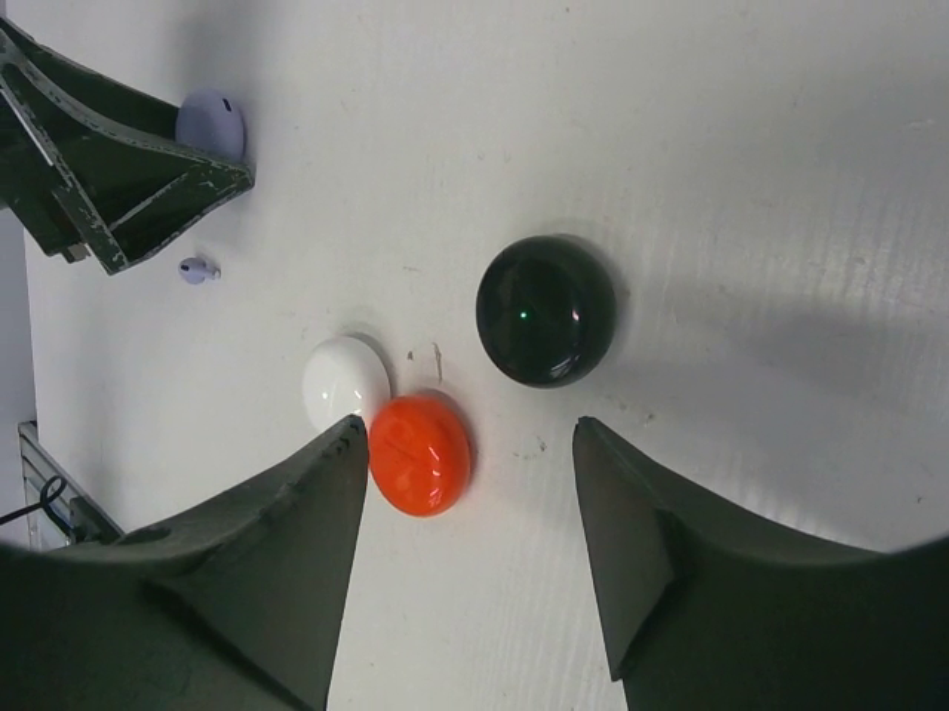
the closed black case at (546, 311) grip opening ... 4.6 cm
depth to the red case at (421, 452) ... 22.0 cm
